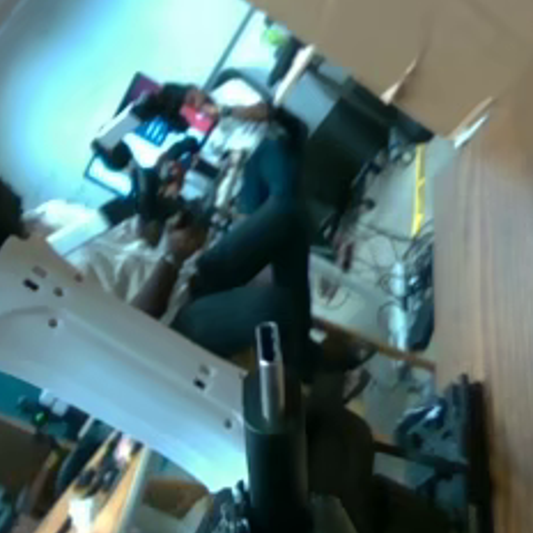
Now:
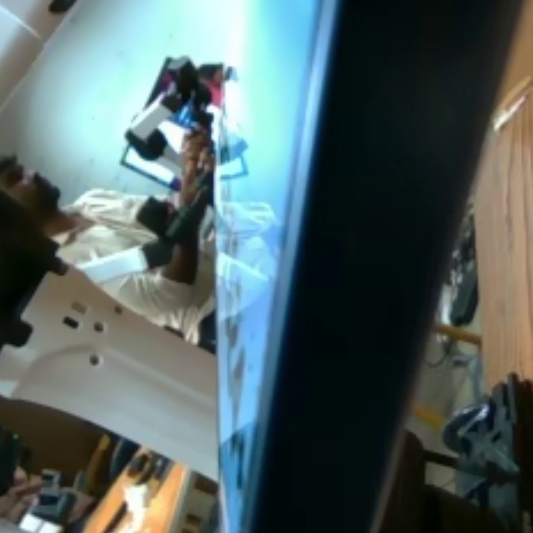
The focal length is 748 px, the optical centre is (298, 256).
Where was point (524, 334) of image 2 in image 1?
[477, 339]
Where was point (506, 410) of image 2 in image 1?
[456, 409]
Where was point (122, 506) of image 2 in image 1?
[67, 520]
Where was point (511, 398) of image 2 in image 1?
[461, 398]
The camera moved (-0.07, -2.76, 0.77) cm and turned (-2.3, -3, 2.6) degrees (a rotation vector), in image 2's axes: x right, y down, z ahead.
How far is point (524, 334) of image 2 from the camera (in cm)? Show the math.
Same point in image 1: (477, 339)
Lens distortion: small
With the camera's turn undone = (477, 339) rotated by (2.3, 3, -2.6) degrees = (521, 301)
Disparity in y = 301 − 334 = -33 px
Pixels from centre = 301 − 256 = 45 px
Depth = (focal length × move down − pixels from centre × move ahead) ÷ disparity = (748 × (-2.76) − 45 × 0.77) ÷ (-33) = (-2064.48 − 34.65) ÷ (-33) = -2099.13 ÷ (-33) = 63.6 cm
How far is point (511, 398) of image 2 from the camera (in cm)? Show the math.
Same point in image 1: (461, 398)
Lens distortion: small
With the camera's turn undone = (461, 398) rotated by (2.3, 3, -2.6) degrees = (507, 360)
Disparity in y = 360 − 398 = -38 px
Pixels from centre = 360 − 256 = 104 px
Depth = (focal length × move down − pixels from centre × move ahead) ÷ disparity = (748 × (-2.76) − 104 × 0.77) ÷ (-38) = (-2064.48 − 80.08) ÷ (-38) = -2144.56 ÷ (-38) = 56.4 cm
